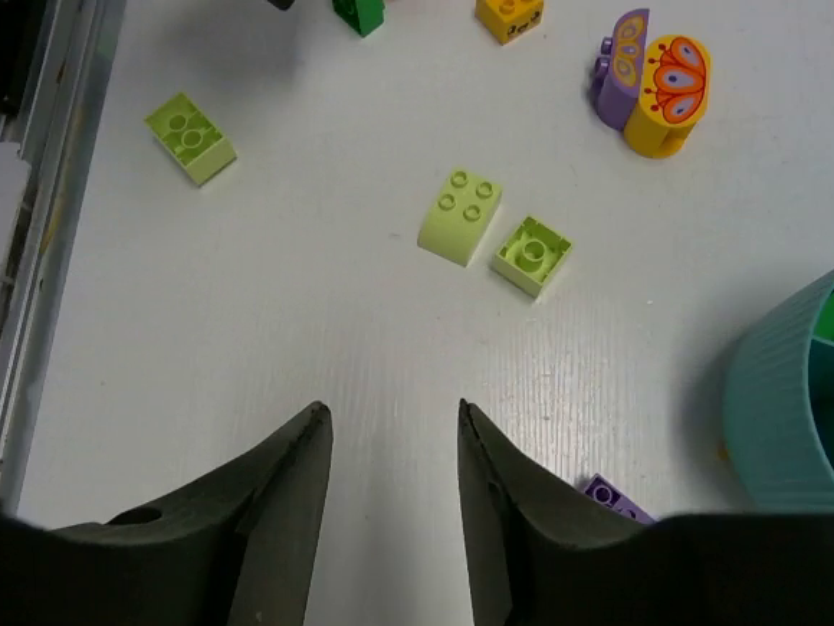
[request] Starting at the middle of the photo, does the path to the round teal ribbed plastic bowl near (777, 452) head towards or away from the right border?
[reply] towards
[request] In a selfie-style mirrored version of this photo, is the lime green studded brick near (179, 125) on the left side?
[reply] no
